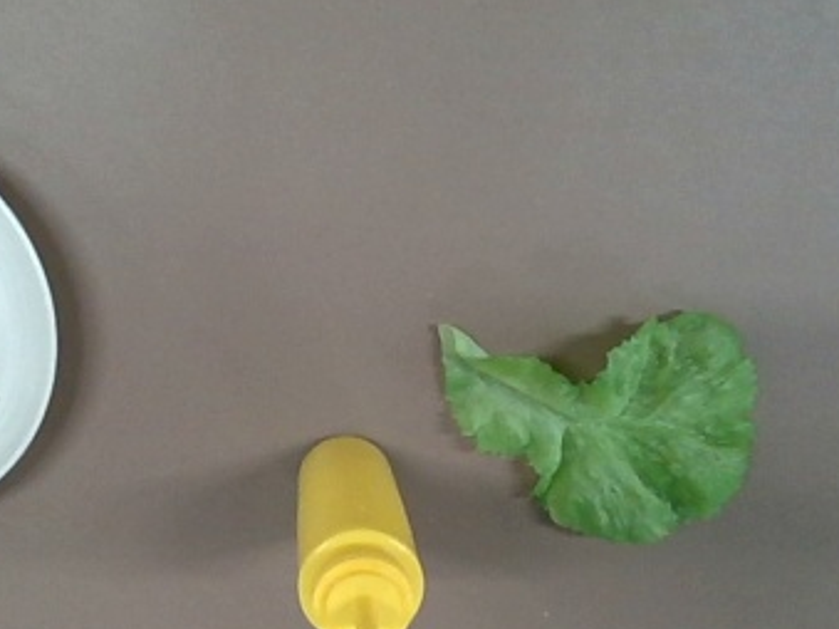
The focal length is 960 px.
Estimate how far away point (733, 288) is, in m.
0.46
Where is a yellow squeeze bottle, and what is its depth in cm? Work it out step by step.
Pixel: (362, 580)
Opposite edges: (315, 625), (422, 580)
Size in pixels = sqrt((422 - 315)^2 + (625 - 580)^2) = 116 px
True size: about 4.5 cm
Distance = focal length * true size / size in pixels = 960 * 4.5 / 116 = 37.2 cm
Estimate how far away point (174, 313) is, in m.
0.47
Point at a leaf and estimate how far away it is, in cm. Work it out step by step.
Pixel: (637, 451)
Opposite edges: (469, 437), (751, 422)
Size in pixels = sqrt((751 - 469)^2 + (437 - 422)^2) = 282 px
True size: about 14.1 cm
Distance = focal length * true size / size in pixels = 960 * 14.1 / 282 = 48.0 cm
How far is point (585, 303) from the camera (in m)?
0.47
